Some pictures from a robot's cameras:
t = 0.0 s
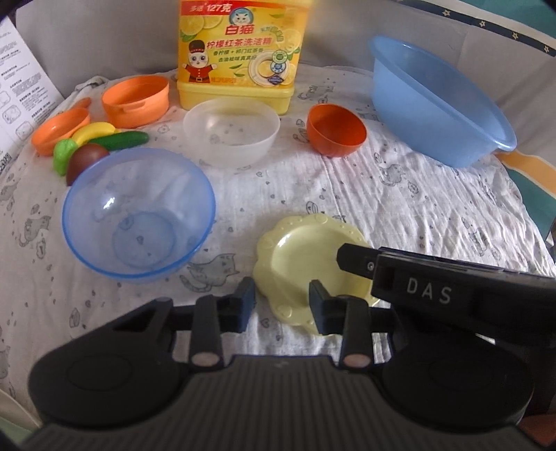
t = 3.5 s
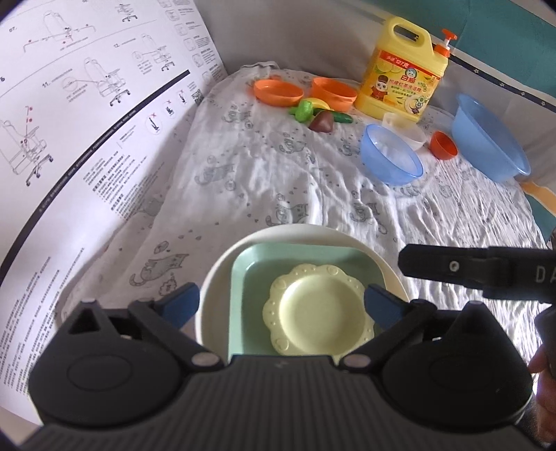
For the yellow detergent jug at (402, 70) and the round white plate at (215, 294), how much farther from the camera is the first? 19.4 cm
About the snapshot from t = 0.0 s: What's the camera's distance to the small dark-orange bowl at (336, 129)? 27.3 cm
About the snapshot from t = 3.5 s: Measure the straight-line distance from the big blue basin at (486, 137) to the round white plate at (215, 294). 58.4 cm
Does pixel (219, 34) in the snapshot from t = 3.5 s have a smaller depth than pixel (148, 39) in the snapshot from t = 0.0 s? no
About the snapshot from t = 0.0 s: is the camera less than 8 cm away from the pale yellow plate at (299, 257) no
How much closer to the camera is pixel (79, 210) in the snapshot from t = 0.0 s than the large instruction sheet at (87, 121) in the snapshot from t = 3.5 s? 9.0 cm
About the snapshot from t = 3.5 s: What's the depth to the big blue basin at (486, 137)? 39.8 cm
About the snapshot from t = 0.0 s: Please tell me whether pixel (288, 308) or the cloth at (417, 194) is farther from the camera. the cloth at (417, 194)
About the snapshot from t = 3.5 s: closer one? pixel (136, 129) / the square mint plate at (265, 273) the square mint plate at (265, 273)
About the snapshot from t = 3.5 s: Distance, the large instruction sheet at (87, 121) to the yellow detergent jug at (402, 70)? 52.4 cm
